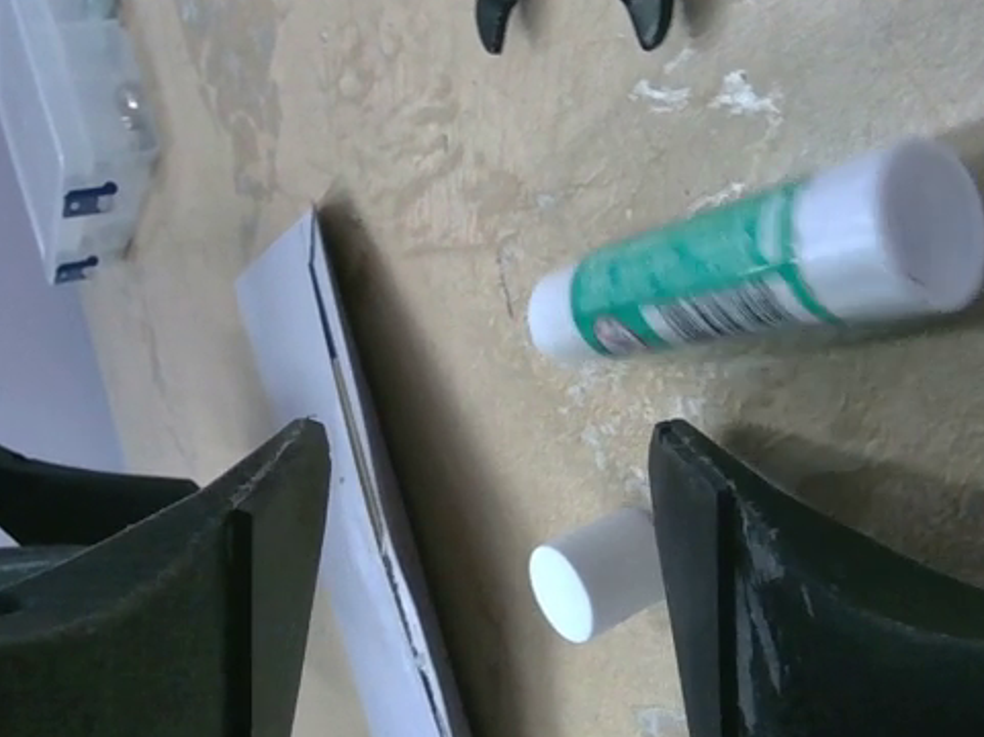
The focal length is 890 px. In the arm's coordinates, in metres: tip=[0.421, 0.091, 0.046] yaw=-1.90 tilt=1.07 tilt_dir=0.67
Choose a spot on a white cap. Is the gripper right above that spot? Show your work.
White cap: pixel (594, 566)
Going straight down, the gripper lands at: (652, 448)
Offset right in the image: about 0.003 m
Offset up in the image: about -0.018 m
Image right, in the arm's axes = (cos(yaw), sin(yaw)) = (cos(-1.90), sin(-1.90)) = (-0.323, -0.946)
Image up, in the arm's axes = (-sin(yaw), cos(yaw)) = (0.946, -0.323)
Move = offset right * image right + offset up * image up = 0.003 * (-0.323, -0.946) + (-0.018) * (0.946, -0.323) = (-0.018, 0.003) m
Goal = tip + move = (0.421, 0.091) + (-0.018, 0.003) = (0.403, 0.094) m
Length of the move = sqrt((-0.018)^2 + 0.003^2) = 0.018 m
Lined up (within 0.02 m)? 0.018 < 0.02, so yes
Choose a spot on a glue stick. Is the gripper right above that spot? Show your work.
Glue stick: pixel (854, 246)
Going straight down, the gripper lands at: (652, 448)
Offset right in the image: about 0.053 m
Offset up in the image: about 0.051 m
Image right, in the arm's axes = (cos(yaw), sin(yaw)) = (cos(-1.90), sin(-1.90)) = (-0.323, -0.946)
Image up, in the arm's axes = (-sin(yaw), cos(yaw)) = (0.946, -0.323)
Move = offset right * image right + offset up * image up = 0.053 * (-0.323, -0.946) + 0.051 * (0.946, -0.323) = (0.031, -0.067) m
Goal = tip + move = (0.421, 0.091) + (0.031, -0.067) = (0.452, 0.024) m
Length of the move = sqrt(0.031^2 + (-0.067)^2) = 0.074 m
Lined up (within 0.02 m)? 0.074 >= 0.02, so no
